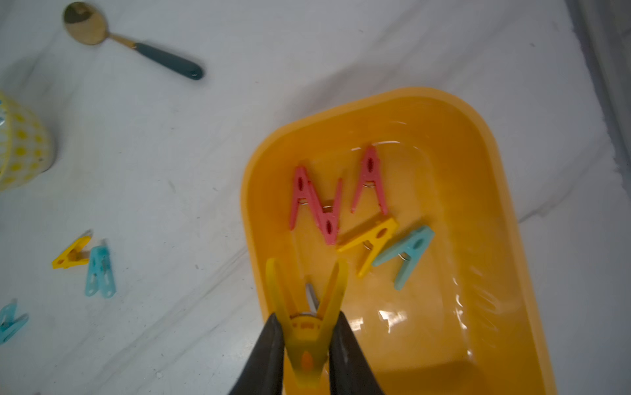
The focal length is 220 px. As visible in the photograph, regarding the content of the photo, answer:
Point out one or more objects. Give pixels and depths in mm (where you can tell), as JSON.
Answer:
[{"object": "box", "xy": [460, 191]}, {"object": "yellow peg", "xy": [304, 338], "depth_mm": 77}, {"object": "tabletop", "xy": [171, 153], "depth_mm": 244}]

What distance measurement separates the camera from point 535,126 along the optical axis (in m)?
0.179

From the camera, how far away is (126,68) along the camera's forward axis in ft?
0.833

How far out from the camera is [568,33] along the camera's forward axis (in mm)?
175

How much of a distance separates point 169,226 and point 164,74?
15.7cm

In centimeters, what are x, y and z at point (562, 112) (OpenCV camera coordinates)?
(20.2, -6.3, 17.5)

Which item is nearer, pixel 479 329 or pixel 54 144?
pixel 479 329

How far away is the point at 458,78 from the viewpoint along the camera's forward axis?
0.189 m

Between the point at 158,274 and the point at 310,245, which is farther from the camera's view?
the point at 158,274

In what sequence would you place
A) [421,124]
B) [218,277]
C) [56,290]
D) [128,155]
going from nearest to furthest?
[421,124], [218,277], [128,155], [56,290]

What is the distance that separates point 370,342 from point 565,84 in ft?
0.843

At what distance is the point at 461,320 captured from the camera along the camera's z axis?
0.626 ft

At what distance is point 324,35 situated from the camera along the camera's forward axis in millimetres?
211

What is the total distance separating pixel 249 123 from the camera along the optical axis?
22.6 centimetres

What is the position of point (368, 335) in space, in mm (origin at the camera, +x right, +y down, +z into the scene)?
(56, 119, 205)

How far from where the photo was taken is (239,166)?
8.98 inches

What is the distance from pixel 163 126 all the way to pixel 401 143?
25.0cm

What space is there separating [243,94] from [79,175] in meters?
0.230
